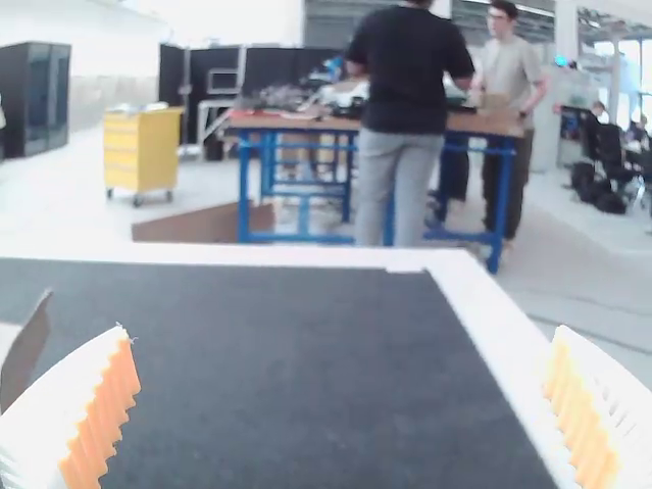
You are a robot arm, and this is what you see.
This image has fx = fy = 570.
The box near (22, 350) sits 1.0ft from the camera.
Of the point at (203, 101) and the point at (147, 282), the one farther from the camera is the point at (203, 101).
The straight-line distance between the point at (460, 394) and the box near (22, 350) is 1.5ft.
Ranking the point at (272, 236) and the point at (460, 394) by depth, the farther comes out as the point at (272, 236).
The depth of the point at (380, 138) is 8.1ft.
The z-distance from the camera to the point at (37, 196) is 16.0ft.
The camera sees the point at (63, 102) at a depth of 22.0ft.
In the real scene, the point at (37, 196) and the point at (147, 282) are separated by 15.7ft, point to point.
